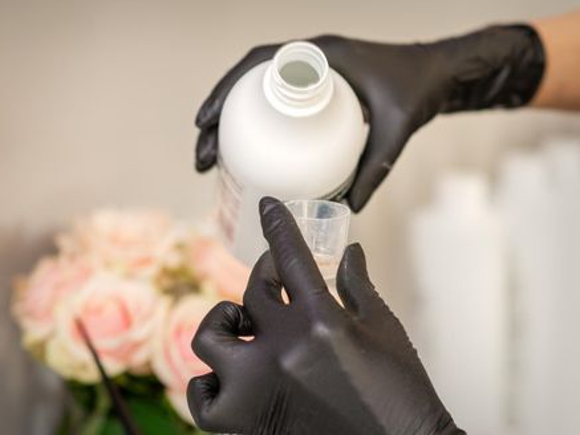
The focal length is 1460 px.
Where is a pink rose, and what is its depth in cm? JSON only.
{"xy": [181, 349], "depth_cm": 91.8}
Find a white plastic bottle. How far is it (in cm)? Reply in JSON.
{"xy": [283, 142], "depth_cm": 73.8}
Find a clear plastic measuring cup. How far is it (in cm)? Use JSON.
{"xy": [323, 232], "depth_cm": 73.6}
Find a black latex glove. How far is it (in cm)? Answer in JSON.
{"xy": [405, 89], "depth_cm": 86.9}
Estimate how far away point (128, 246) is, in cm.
98.0
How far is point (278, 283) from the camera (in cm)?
71.2
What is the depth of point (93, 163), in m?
1.072
